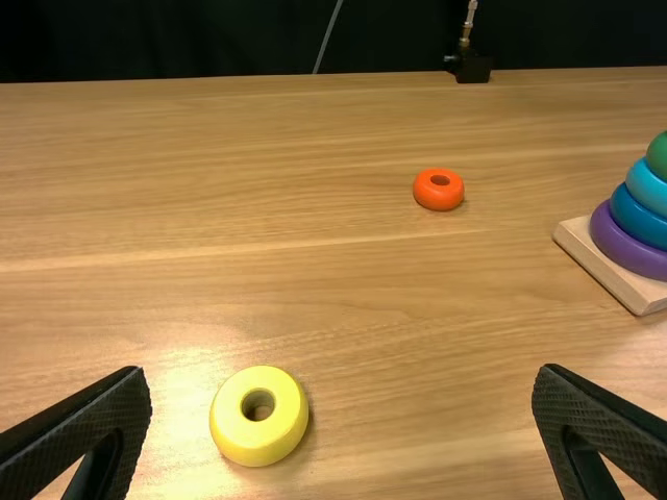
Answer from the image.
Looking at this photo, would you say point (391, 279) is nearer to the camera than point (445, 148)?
yes
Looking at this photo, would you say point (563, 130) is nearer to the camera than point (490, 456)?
no
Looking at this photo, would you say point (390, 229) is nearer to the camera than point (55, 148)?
yes
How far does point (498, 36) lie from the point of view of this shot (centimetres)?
roughly 70.0 centimetres
